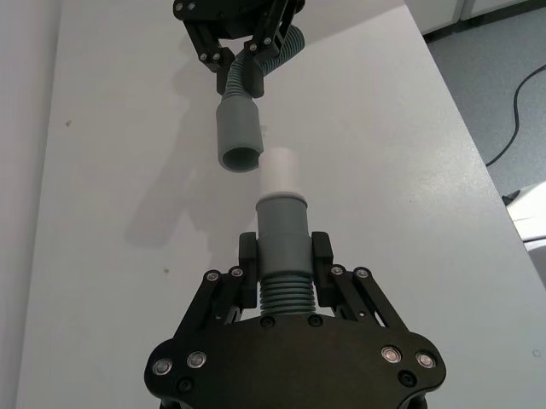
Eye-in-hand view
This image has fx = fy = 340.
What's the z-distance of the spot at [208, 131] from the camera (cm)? approx. 39.2 centimetres
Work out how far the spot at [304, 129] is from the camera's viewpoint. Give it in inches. approx. 14.3 inches
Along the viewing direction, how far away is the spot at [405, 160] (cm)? approx. 32.9 centimetres
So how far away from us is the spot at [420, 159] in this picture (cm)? approx. 32.7 centimetres
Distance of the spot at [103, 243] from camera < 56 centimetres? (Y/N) Y
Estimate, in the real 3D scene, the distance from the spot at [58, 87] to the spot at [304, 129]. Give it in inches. approx. 14.2 inches
